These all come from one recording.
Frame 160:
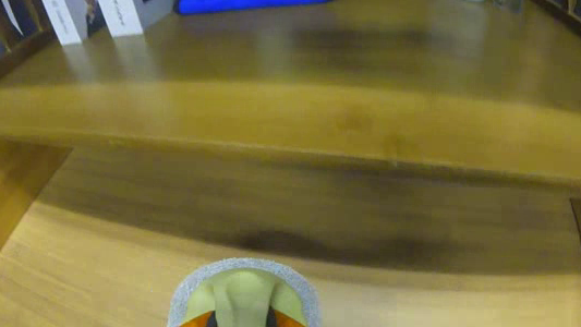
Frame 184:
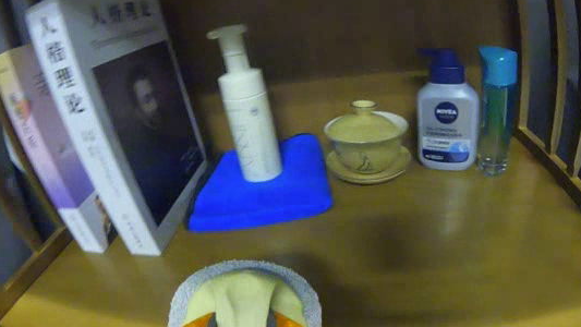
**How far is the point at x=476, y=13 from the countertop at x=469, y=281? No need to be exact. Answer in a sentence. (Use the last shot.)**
Measured in 3D, the distance from the point at x=476, y=13 to the countertop at x=469, y=281 is 336 mm.

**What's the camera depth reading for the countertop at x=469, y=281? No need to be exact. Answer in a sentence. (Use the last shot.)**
The estimated depth of the countertop at x=469, y=281 from the camera is 221 mm.

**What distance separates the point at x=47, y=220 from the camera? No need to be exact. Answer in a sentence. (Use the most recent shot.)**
The point at x=47, y=220 sits 321 mm from the camera.

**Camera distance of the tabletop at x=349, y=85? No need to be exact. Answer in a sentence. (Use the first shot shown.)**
The tabletop at x=349, y=85 appears at a camera distance of 175 mm.

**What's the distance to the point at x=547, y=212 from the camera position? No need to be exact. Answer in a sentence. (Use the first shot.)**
Seen from the camera, the point at x=547, y=212 lies at a depth of 248 mm.

